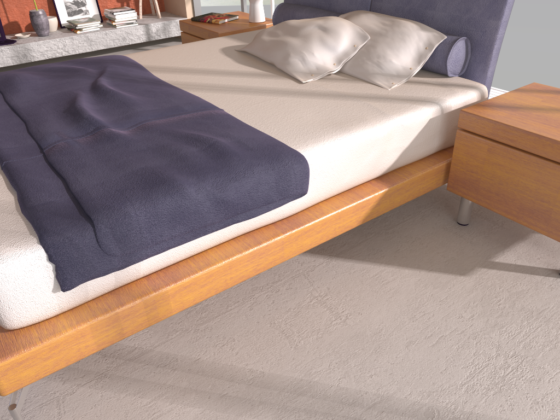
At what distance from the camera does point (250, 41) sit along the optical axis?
3164 mm

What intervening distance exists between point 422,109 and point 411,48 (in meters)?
0.48

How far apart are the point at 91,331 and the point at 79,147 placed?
0.68 meters

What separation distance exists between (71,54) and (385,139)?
162 inches

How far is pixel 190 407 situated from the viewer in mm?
1505

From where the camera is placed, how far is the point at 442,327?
1753 mm

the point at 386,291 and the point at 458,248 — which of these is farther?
the point at 458,248

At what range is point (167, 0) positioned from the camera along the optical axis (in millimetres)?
5740

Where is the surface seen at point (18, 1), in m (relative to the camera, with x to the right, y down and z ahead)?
(-2.67, -2.13, 4.96)

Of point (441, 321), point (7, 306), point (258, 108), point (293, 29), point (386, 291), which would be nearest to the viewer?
point (7, 306)

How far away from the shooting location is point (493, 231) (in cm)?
225

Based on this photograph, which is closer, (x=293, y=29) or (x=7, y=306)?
(x=7, y=306)

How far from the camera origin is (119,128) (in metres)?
1.86

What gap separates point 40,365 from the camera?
4.49 ft

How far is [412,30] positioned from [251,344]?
170 centimetres

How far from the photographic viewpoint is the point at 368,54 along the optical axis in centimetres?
242

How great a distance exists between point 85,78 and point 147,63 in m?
0.44

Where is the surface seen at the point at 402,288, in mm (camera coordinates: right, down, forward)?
(490, 314, 1937)

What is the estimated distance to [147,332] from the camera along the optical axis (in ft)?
5.83

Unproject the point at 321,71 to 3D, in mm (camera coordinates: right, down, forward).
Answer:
(208, -699, 2445)

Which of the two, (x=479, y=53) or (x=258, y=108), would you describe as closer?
(x=258, y=108)

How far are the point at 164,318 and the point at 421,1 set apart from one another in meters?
2.09

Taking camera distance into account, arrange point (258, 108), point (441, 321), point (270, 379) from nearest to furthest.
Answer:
point (270, 379) < point (441, 321) < point (258, 108)
